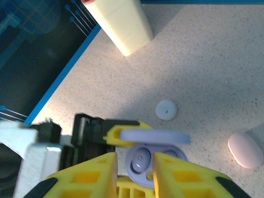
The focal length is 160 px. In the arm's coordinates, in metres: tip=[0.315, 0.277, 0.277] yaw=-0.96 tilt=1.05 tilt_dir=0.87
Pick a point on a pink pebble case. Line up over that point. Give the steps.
Pink pebble case: pixel (245, 150)
Spot straight below the gripper: (194, 184)
Offset right in the image: about 0.095 m
Offset up in the image: about 0.046 m
Image right, in the arm's axes = (cos(yaw), sin(yaw)) = (cos(-0.96), sin(-0.96)) = (0.574, -0.819)
Image up, in the arm's axes = (-sin(yaw), cos(yaw)) = (0.819, 0.574)
Move = offset right * image right + offset up * image up = 0.095 * (0.574, -0.819) + 0.046 * (0.819, 0.574) = (0.092, -0.051) m
New position = tip + move = (0.315, 0.277) + (0.092, -0.051) = (0.407, 0.226) m
Distance to move = sqrt(0.092^2 + (-0.051)^2) = 0.105 m
Lined up before the move (within 0.02 m)? 0.105 >= 0.02, so no
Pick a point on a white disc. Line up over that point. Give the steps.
White disc: pixel (167, 109)
Spot straight below the gripper: (194, 184)
Offset right in the image: about -0.027 m
Offset up in the image: about 0.151 m
Image right, in the arm's axes = (cos(yaw), sin(yaw)) = (cos(-0.96), sin(-0.96)) = (0.574, -0.819)
Image up, in the arm's axes = (-sin(yaw), cos(yaw)) = (0.819, 0.574)
Move = offset right * image right + offset up * image up = -0.027 * (0.574, -0.819) + 0.151 * (0.819, 0.574) = (0.108, 0.109) m
New position = tip + move = (0.315, 0.277) + (0.108, 0.109) = (0.423, 0.386) m
Distance to move = sqrt(0.108^2 + 0.109^2) = 0.153 m
Lined up before the move (within 0.02 m)? 0.153 >= 0.02, so no
